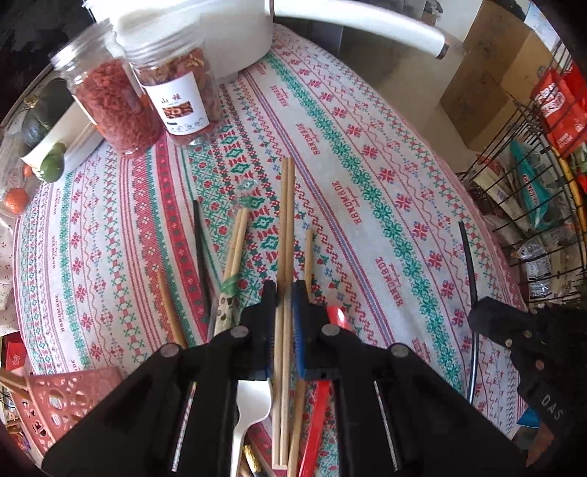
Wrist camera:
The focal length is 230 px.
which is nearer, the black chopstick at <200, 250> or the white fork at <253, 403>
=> The white fork.
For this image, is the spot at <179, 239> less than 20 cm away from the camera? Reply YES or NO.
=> YES.
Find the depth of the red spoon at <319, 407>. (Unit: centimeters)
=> 11.7 cm.
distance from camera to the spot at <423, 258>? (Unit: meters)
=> 0.158 m.
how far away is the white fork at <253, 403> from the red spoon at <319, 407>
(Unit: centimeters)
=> 4.4 cm.
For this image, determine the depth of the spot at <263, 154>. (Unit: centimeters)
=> 19.1 cm.
